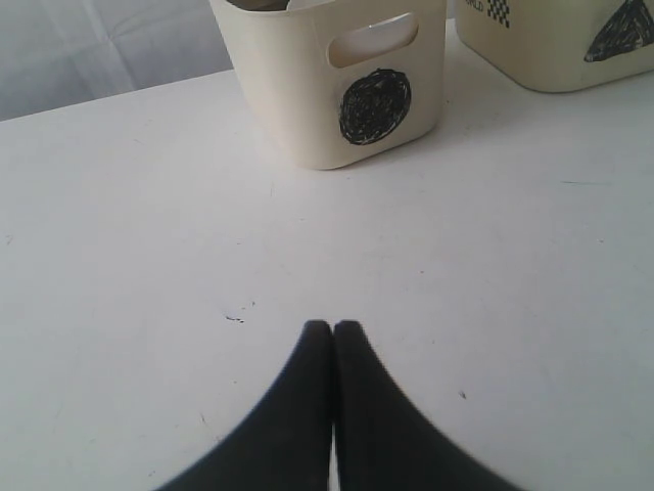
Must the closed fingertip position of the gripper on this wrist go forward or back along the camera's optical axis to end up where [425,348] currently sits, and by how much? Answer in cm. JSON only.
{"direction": "forward", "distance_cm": 17.8}

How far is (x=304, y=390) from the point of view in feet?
0.28

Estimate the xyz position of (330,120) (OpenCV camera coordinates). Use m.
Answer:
(0.005, -0.087, 0.424)

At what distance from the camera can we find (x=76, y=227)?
1.531 ft

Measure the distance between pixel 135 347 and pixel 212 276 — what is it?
2.89 inches

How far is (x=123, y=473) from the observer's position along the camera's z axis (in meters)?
0.27

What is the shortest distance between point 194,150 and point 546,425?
1.394 feet

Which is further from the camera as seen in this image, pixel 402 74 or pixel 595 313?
pixel 402 74

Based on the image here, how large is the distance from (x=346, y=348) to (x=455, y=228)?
295mm

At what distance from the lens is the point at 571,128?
1.490ft

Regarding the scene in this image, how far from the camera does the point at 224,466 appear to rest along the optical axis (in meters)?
0.06

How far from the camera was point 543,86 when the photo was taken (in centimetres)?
49.5

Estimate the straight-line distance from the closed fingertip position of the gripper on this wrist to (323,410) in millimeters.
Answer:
39

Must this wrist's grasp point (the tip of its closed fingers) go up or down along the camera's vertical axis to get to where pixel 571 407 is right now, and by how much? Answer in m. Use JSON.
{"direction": "down", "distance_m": 0.061}

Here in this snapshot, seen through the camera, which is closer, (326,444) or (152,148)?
(326,444)

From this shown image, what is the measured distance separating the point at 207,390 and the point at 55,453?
8.7 centimetres

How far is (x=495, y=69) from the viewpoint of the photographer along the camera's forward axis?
0.57 m

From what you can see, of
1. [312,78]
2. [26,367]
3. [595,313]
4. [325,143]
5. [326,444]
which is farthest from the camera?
[325,143]

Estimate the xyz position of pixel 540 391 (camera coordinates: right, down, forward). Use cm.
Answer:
(11.2, 8.8, 26.4)

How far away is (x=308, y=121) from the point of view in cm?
42.4

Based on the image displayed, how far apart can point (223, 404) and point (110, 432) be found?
6.5cm

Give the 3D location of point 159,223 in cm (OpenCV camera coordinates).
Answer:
(-14.8, 0.1, 45.0)

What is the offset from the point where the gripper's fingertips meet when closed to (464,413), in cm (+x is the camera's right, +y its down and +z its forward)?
(7.0, 6.6, 14.1)

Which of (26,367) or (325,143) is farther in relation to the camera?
(325,143)

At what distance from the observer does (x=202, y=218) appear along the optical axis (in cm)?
44.5

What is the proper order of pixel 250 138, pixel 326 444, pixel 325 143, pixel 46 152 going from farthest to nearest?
pixel 46 152 → pixel 250 138 → pixel 325 143 → pixel 326 444
